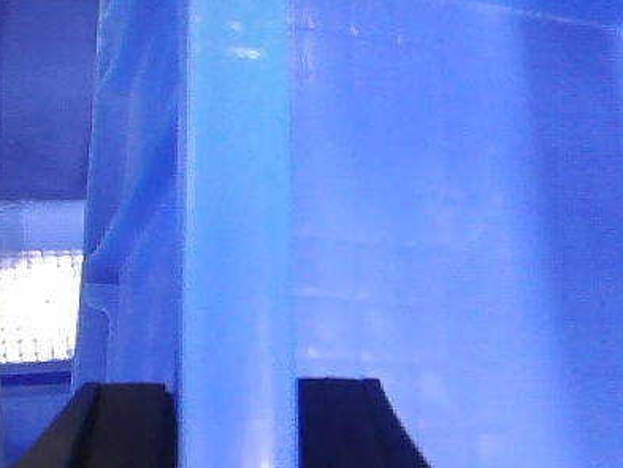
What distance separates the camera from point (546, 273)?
0.326 metres

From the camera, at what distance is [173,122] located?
0.175 m

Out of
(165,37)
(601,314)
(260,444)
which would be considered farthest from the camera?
(601,314)

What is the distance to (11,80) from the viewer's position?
1.389 feet

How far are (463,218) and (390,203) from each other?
34mm

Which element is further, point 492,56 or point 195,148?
point 492,56

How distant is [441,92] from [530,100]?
0.142 ft

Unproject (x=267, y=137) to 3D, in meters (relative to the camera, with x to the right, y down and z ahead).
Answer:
(-0.006, -0.012, 0.098)

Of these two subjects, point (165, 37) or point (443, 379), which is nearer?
point (165, 37)

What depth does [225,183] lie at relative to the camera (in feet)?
0.346

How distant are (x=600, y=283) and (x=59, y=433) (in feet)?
0.923

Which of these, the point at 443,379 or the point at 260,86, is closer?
the point at 260,86

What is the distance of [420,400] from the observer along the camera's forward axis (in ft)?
0.941

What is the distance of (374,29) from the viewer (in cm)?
31.7

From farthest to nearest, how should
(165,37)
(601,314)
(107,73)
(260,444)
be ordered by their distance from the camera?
1. (601,314)
2. (107,73)
3. (165,37)
4. (260,444)

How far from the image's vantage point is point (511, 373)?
30.6cm

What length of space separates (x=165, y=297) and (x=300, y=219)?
9.7cm

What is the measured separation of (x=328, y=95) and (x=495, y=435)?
0.458 ft

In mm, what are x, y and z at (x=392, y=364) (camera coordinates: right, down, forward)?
(28, 47, 284)

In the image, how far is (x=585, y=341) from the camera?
32.3 centimetres

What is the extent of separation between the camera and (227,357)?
0.099 metres

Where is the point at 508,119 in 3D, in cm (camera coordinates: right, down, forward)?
(8.2, -4.8, 33.8)

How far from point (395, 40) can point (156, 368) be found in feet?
0.599
